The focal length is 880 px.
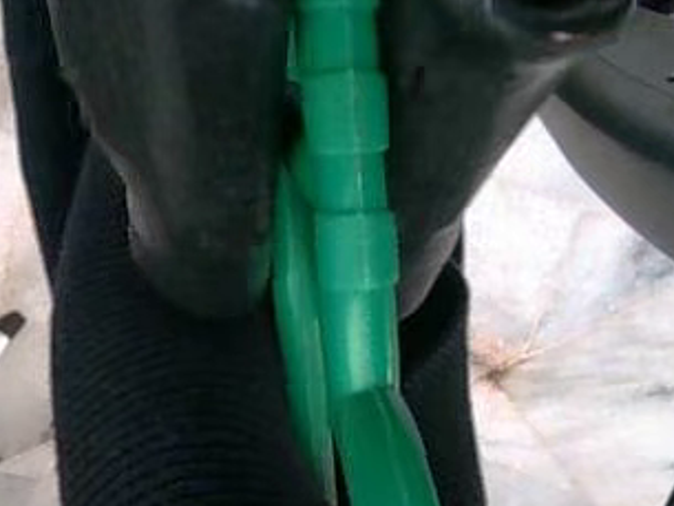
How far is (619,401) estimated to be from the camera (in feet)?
3.757

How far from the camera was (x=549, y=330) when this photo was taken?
41.99 inches

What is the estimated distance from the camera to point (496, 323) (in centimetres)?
105.5

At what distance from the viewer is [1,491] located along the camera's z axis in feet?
4.041

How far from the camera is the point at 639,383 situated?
1127 mm

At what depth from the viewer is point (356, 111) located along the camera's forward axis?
0.223 feet

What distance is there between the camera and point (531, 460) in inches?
47.62

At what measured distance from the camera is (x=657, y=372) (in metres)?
1.116
